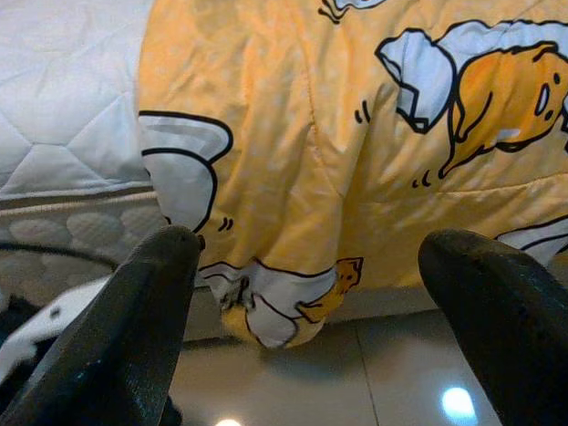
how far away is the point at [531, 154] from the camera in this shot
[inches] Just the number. 16.5
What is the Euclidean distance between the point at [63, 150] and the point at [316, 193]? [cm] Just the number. 28.7
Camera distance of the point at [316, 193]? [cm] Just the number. 40.9
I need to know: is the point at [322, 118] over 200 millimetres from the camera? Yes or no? yes
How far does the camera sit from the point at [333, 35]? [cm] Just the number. 41.4
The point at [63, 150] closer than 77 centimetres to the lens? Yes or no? yes
